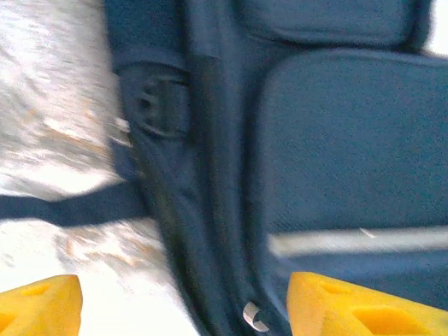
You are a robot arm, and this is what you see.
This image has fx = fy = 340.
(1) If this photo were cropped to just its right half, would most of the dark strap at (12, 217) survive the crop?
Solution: no
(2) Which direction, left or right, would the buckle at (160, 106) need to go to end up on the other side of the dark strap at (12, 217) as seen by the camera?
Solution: left
